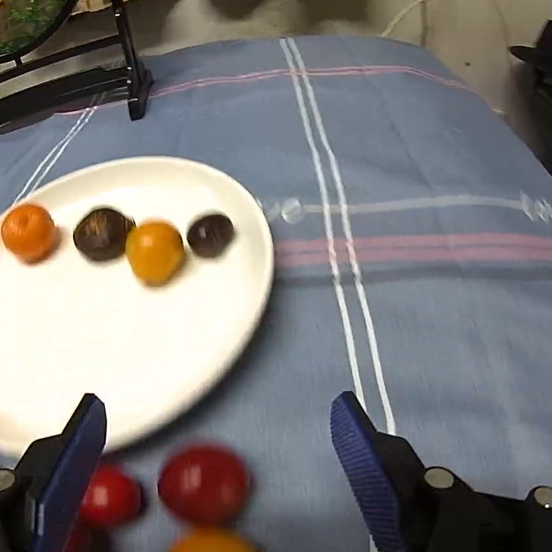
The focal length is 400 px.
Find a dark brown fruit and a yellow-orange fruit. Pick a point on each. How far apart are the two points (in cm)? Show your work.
Dark brown fruit: pixel (100, 235), depth ≈ 27.9 cm
Yellow-orange fruit: pixel (154, 252), depth ≈ 25.6 cm
Difference in the image plane ≈ 4.7 cm
Depth difference = 27.9 − 25.6 = 2.3 cm
Distance = √(difference in the image plane² + depth difference²) = √(4.7² + 2.3²) = 5.2 cm
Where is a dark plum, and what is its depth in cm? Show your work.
Pixel: (209, 233)
Edges: (190, 248), (232, 223)
Size in pixels = √((232 − 190)² + (248 − 223)²) = 49 px
True size ≈ 3.3 cm
Depth = focal length × true size ÷ size in pixels = 400 × 3.3 ÷ 49 = 26.9 cm
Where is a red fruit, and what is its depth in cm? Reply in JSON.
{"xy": [202, 484], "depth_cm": 15.3}
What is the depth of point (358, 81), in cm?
42.1
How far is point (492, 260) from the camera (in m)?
0.229
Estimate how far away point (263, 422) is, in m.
0.198
